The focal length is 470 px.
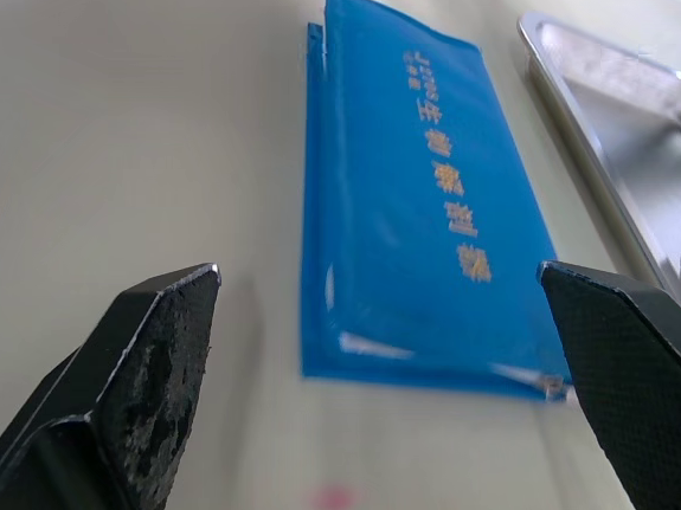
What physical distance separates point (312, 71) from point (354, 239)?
0.111 meters

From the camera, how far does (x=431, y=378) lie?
0.122m

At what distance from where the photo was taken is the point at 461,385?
12.7 cm

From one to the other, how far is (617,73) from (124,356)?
34.5 cm

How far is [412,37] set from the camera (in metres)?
0.200

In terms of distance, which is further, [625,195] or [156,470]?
[625,195]

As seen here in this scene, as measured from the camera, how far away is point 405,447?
0.399 ft

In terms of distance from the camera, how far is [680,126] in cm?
32.7

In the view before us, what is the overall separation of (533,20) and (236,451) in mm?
278

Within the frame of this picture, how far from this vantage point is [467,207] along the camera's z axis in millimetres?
147

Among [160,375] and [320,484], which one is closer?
[160,375]

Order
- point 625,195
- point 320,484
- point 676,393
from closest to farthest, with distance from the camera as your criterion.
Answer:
point 676,393, point 320,484, point 625,195

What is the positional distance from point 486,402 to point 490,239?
0.049 m

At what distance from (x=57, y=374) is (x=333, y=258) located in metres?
0.068

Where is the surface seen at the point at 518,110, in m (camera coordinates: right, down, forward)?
(0.097, -0.079, 0.252)

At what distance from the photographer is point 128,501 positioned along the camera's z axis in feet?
0.201

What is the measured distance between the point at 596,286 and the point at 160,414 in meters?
0.074

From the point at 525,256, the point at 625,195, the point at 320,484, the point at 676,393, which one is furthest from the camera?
the point at 625,195

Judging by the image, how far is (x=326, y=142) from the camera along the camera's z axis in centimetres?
15.0

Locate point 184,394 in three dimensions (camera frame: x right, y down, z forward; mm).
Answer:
(-27, 24, 79)

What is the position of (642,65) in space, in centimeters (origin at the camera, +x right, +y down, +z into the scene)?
(19.7, -12.3, 29.9)

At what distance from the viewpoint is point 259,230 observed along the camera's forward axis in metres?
0.143
